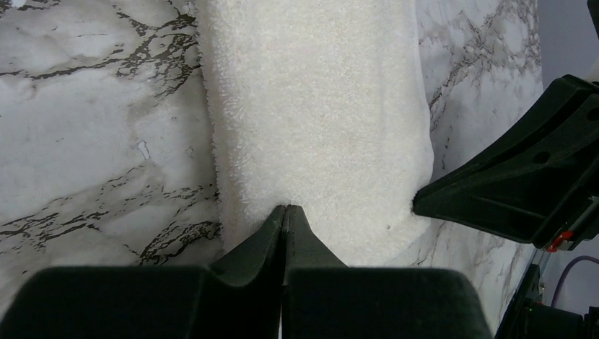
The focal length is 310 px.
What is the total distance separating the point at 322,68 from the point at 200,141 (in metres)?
0.074

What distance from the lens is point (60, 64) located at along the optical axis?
0.098 metres

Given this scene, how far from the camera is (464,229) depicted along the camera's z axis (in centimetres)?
30.9

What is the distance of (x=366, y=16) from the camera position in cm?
18.4

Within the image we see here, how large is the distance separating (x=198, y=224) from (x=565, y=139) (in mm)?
207

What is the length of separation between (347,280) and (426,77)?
257 mm

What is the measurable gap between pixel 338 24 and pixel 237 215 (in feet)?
0.376

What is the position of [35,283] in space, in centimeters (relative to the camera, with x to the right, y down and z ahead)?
(-2.8, 1.2, 3.3)

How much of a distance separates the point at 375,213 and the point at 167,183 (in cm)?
12.5

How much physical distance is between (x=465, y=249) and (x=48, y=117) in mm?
340

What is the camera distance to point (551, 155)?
7.18 inches

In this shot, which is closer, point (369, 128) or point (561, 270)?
point (369, 128)

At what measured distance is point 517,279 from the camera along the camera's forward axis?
43.7 centimetres

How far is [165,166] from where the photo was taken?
11.9cm

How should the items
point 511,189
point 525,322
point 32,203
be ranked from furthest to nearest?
point 525,322
point 511,189
point 32,203

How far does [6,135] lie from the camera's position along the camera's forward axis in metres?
0.090

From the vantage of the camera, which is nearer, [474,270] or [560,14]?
[474,270]

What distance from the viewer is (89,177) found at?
0.338 ft

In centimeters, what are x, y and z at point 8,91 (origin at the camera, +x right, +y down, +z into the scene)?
(-8.4, -2.3, 9.0)

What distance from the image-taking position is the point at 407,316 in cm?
3.1

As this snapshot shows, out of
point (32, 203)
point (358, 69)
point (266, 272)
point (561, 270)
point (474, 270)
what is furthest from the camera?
point (561, 270)

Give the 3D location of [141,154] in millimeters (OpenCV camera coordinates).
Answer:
(-58, -5, 114)
